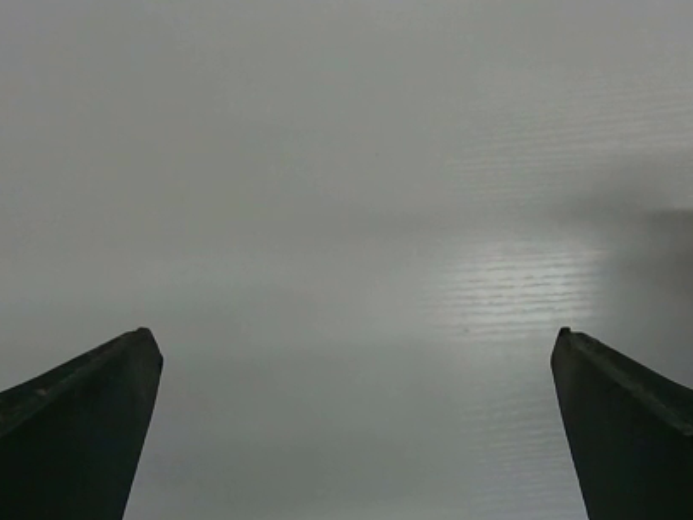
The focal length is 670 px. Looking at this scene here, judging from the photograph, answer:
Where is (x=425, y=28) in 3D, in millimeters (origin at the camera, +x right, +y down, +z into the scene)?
(42, -123, 352)

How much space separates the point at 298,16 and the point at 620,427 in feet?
1.00

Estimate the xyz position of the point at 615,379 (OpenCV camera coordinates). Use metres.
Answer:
(0.044, 0.020, 0.107)

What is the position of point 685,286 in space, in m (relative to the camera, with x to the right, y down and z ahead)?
(0.174, 0.014, 0.331)

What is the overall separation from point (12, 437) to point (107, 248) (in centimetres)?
27.6

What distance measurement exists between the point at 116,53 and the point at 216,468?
8.88 inches

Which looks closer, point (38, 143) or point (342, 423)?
point (342, 423)

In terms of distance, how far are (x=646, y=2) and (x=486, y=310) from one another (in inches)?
7.27

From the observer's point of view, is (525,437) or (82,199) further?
(82,199)

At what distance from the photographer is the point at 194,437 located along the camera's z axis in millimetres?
345

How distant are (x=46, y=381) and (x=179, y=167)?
10.07 inches

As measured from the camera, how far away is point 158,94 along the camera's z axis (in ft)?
1.18

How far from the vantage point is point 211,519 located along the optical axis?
13.42 inches

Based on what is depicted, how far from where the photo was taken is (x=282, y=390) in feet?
1.12

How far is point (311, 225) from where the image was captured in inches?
13.70

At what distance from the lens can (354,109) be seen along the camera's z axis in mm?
351

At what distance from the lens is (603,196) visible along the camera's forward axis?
0.34 metres

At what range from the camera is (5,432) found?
9.1 centimetres

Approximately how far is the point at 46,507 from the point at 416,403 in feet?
0.82

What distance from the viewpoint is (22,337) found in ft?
1.17
